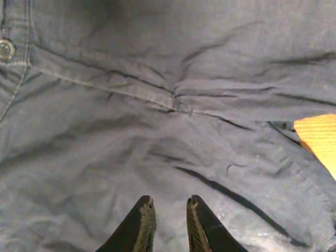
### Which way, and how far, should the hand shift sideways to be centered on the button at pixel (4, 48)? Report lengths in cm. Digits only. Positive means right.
-15.2

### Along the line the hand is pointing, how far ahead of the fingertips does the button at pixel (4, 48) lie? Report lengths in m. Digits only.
0.145

